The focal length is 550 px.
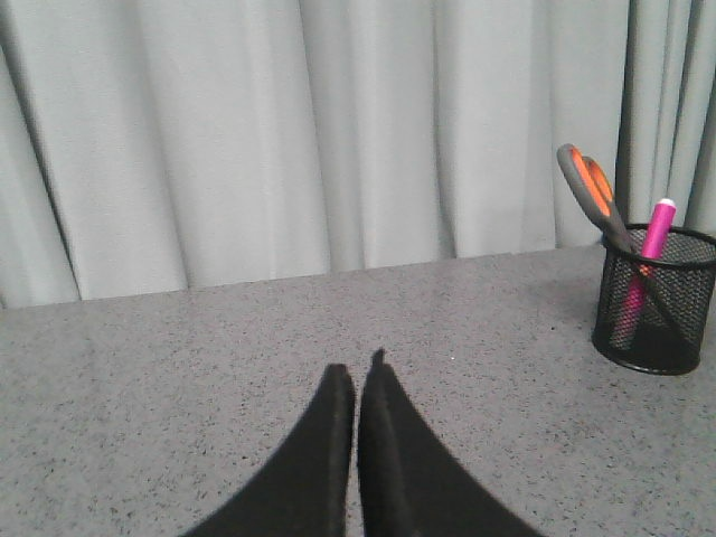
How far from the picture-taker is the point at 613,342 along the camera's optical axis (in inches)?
17.87

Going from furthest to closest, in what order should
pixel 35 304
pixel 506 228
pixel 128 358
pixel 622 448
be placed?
1. pixel 506 228
2. pixel 35 304
3. pixel 128 358
4. pixel 622 448

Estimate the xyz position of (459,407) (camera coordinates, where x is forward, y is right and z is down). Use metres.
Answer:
(0.405, 0.074, 0.118)

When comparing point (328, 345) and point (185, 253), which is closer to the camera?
point (328, 345)

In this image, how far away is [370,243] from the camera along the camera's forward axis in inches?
25.12

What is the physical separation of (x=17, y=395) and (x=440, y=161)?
47.1 cm

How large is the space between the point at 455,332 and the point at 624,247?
0.158m

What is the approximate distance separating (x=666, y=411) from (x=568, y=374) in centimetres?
7.0

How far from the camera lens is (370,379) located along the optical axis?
0.340ft

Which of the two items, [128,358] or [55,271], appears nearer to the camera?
[128,358]

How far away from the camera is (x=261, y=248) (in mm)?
606

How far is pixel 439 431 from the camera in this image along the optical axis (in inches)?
15.08

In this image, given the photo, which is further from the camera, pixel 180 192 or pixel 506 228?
pixel 506 228

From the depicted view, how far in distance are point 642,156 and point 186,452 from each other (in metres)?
0.614

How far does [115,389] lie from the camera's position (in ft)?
1.421

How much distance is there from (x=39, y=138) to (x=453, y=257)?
459mm

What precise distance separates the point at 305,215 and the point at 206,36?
19.9 centimetres

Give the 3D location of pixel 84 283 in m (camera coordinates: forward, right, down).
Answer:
(0.569, -0.280, 0.038)

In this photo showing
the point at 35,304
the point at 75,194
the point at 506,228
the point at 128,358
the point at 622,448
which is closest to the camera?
the point at 622,448

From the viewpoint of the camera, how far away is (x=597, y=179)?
18.31 inches

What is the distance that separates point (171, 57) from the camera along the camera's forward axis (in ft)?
1.784

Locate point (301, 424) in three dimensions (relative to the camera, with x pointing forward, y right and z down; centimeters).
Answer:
(8.6, -0.9, 2.8)

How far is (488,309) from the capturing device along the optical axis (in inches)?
21.43
